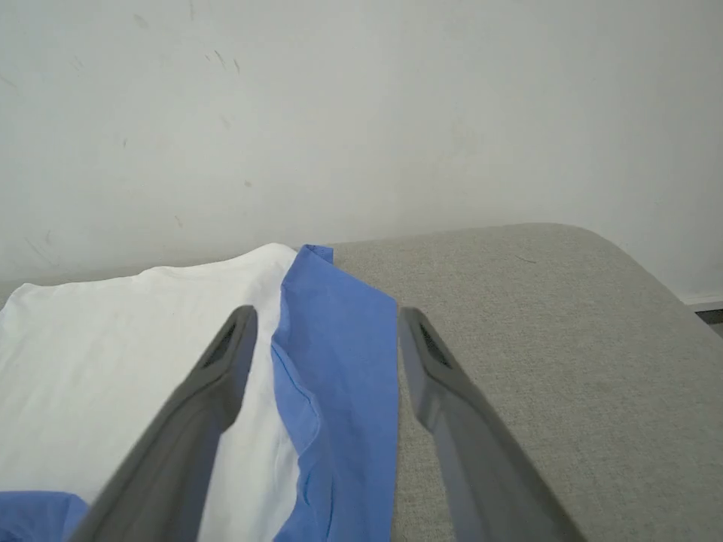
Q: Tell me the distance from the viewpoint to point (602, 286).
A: Approx. 379 millimetres.
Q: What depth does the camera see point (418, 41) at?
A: Approx. 446 millimetres.
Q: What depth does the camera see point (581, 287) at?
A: Approx. 376 millimetres.
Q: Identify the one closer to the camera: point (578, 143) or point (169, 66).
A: Point (169, 66).
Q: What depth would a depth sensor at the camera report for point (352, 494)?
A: Approx. 213 millimetres.
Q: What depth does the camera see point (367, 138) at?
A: Approx. 513 millimetres.
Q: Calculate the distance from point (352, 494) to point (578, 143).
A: Approx. 548 millimetres.
